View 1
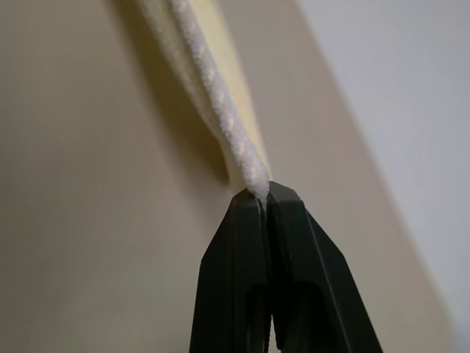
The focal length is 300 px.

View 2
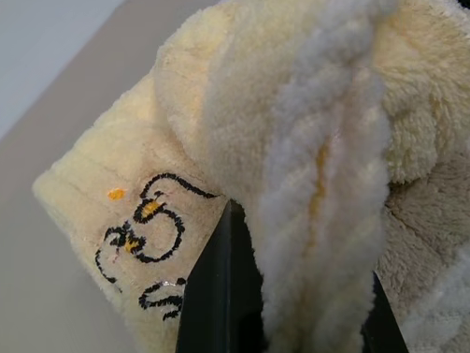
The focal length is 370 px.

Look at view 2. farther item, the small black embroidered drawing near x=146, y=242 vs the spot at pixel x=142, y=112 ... spot at pixel x=142, y=112
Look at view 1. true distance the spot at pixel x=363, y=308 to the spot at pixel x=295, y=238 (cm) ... 1.9
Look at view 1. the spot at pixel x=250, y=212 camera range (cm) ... 7.3
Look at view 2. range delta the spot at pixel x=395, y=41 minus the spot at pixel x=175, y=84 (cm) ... -4.1
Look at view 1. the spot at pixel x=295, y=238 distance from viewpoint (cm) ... 6.5
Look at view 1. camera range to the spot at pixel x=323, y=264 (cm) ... 6.2
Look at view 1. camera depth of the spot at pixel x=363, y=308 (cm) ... 5.8
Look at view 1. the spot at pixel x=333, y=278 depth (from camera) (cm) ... 6.1
